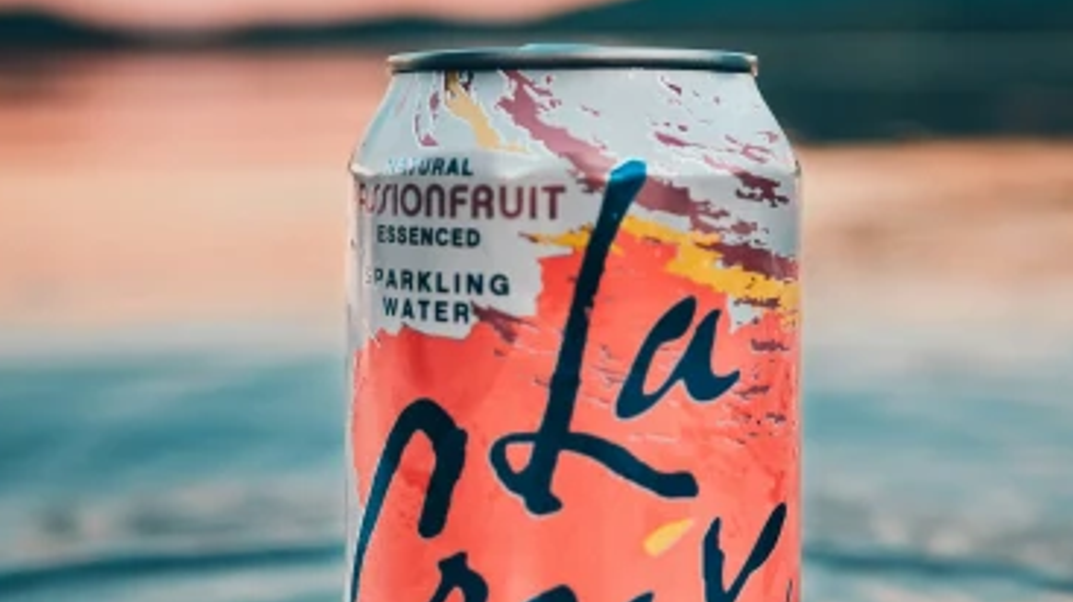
**Could you tell me how long the can lid is in the real world? I need it in cm. Roughly is fine.**
5 centimeters

